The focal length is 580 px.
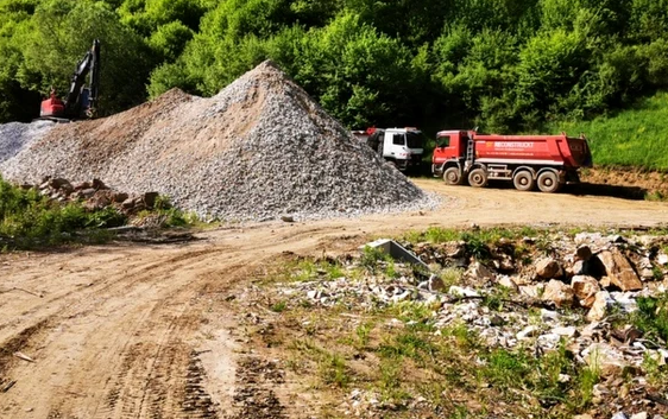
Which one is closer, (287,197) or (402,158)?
(287,197)

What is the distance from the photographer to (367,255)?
10287 mm

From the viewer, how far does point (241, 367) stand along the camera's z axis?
5.62m

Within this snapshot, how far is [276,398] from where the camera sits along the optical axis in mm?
4985

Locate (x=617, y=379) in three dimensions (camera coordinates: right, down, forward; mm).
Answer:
(2649, 1590, 5462)

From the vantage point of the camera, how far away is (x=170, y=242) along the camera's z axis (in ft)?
40.4

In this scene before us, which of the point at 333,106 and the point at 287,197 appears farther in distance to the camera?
the point at 333,106

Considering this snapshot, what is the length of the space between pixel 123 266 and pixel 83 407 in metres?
5.60

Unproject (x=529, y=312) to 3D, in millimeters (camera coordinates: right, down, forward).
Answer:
(2589, 1372, 7709)

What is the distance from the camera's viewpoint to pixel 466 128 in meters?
32.3

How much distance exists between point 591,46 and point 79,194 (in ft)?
85.5

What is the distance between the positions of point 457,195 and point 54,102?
2016 cm

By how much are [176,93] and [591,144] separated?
1841 cm

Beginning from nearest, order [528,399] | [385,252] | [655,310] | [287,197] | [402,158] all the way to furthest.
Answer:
[528,399] < [655,310] < [385,252] < [287,197] < [402,158]

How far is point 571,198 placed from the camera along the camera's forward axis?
2075cm

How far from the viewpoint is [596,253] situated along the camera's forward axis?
1170cm

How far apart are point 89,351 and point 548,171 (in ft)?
64.3

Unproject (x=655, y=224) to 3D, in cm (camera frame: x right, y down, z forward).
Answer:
(817, 39, 1491)

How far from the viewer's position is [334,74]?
1290 inches

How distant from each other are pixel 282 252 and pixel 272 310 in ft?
12.5

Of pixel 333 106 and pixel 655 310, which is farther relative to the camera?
pixel 333 106

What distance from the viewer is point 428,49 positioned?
120 feet

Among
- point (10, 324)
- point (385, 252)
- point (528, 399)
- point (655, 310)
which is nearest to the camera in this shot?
point (528, 399)
